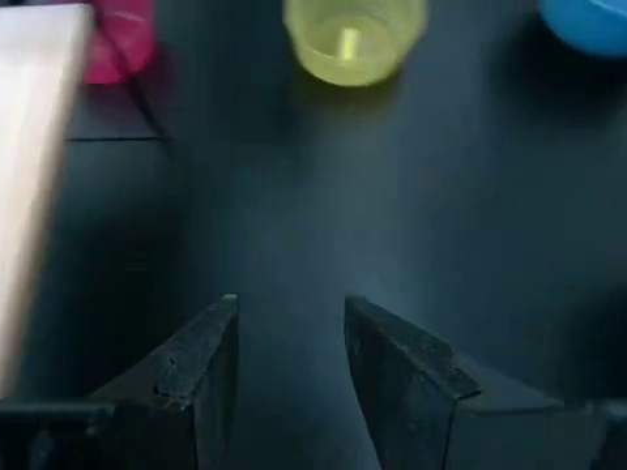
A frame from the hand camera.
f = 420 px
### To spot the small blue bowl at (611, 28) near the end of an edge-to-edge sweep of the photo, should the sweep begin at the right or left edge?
left

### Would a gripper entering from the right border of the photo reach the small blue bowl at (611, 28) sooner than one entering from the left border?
yes

